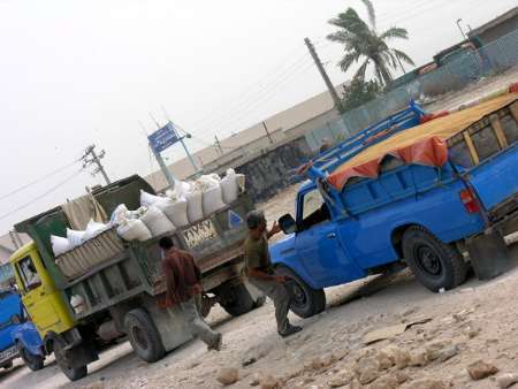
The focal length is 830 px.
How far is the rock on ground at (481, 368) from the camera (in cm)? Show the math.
Edge pixels: (468, 375), (496, 366)
True span ~ 19.9 cm
Span in the image = sqrt((496 - 468)**2 + (375 - 366)**2) = 29 px
Depth = focal length * true span / span in the image = 830 * 19.9 / 29 = 569.6 cm
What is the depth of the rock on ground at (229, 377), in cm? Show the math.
Edge pixels: (217, 376), (239, 376)
True span ~ 24.6 cm
Span in the image = 239 - 217 = 22 px
Depth = focal length * true span / span in the image = 830 * 24.6 / 22 = 928.1 cm
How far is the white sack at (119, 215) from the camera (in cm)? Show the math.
Edge pixels: (110, 222), (127, 207)
True span ~ 35.7 cm
Span in the image = sqrt((127 - 110)**2 + (222 - 207)**2) = 23 px
Depth = focal length * true span / span in the image = 830 * 35.7 / 23 = 1288.3 cm
